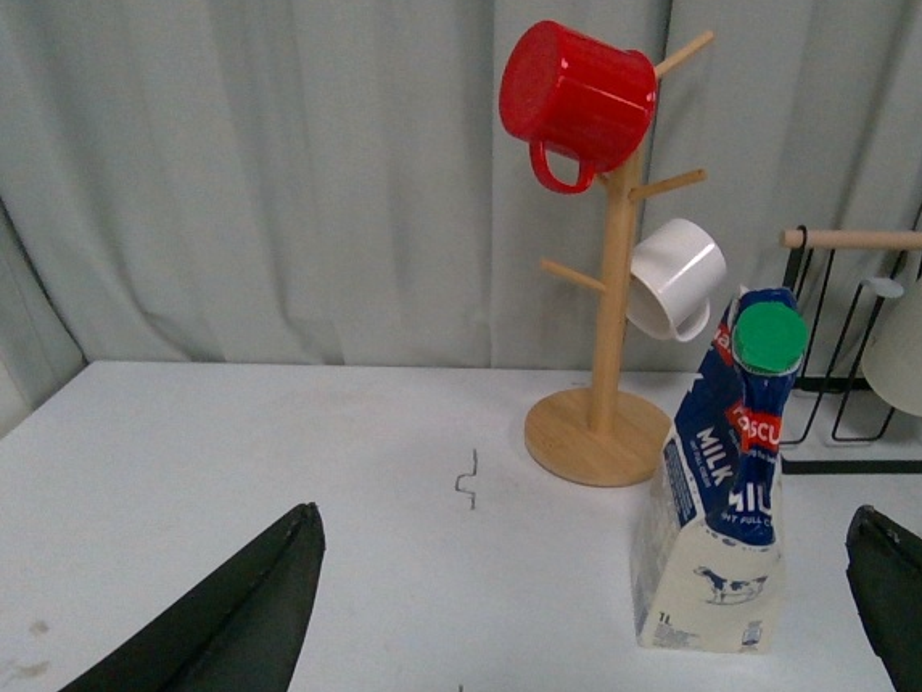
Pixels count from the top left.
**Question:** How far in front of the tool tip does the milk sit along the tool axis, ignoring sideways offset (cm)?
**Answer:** 16

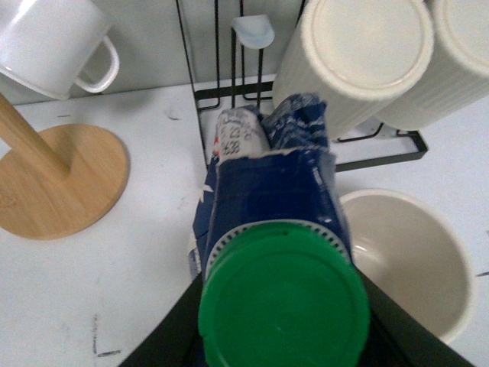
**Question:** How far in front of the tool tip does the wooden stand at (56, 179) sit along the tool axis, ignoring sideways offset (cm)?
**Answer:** 17

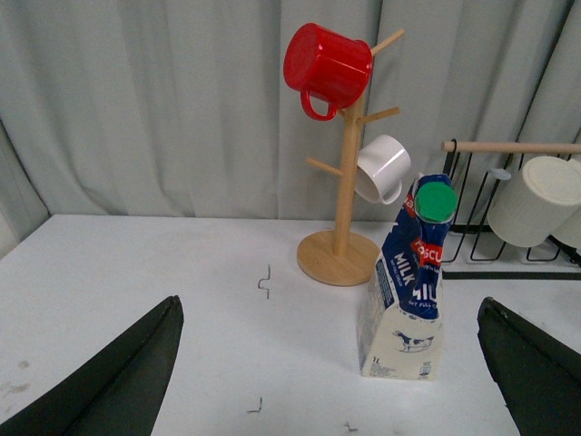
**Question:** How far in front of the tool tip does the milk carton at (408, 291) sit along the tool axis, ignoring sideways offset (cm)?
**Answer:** 16

